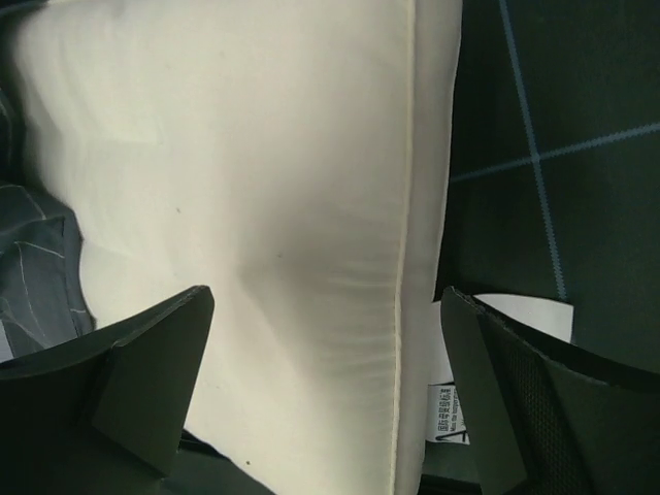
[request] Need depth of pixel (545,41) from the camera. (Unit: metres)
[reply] I'd say 0.174 metres.
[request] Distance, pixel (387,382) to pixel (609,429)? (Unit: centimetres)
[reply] roughly 13.0 centimetres
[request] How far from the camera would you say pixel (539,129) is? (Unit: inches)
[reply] 7.2 inches, roughly.
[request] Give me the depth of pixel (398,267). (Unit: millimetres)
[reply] Estimated at 167 millimetres.
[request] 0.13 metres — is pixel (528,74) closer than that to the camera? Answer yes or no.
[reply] no
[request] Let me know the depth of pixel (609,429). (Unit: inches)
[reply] It's about 2.4 inches away.
